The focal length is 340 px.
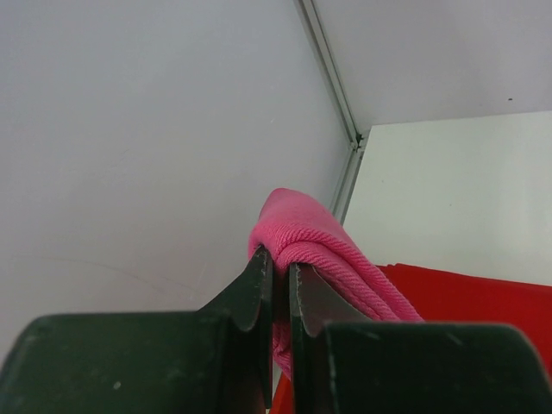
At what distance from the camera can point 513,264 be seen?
52.7 cm

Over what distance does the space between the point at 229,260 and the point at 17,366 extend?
19.06 inches

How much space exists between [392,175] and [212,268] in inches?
17.93

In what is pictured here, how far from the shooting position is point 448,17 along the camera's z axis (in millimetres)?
591

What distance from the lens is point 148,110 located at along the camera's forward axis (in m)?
0.382

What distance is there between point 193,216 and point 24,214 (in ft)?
0.626

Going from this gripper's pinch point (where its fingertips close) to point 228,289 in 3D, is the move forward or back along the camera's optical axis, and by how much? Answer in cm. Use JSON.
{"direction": "back", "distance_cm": 5.7}

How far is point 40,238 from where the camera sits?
0.971 feet

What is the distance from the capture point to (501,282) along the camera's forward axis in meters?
0.438

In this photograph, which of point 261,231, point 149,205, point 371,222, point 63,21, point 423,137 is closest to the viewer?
point 261,231

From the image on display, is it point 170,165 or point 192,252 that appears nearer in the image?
point 170,165

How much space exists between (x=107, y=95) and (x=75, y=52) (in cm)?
4.5

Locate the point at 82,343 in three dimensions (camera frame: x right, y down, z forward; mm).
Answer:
(-19, 13, 32)

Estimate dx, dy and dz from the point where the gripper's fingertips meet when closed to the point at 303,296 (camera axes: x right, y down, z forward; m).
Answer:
(0.005, 0.003, -0.063)

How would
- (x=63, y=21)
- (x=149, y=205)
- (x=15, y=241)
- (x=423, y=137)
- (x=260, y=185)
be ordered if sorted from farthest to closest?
(x=423, y=137), (x=260, y=185), (x=149, y=205), (x=63, y=21), (x=15, y=241)

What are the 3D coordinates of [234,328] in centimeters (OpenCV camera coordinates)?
(-0.6, 1.5, 4.2)

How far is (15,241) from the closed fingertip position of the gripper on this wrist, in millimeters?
260

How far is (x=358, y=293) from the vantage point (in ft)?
0.395

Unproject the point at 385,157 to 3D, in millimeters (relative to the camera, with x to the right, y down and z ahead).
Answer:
(242, -116, 777)

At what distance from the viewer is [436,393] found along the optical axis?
2.9 cm

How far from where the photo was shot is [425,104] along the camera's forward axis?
2.466ft

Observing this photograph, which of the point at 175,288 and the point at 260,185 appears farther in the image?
the point at 260,185

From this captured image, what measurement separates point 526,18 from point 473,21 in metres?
0.078

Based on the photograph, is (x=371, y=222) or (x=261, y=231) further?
(x=371, y=222)

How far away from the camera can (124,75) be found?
1.165 ft

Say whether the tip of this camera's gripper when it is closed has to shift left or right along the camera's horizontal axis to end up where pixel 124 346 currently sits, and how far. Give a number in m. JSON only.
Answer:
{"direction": "left", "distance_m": 0.016}

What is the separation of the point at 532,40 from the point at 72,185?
73.6 centimetres
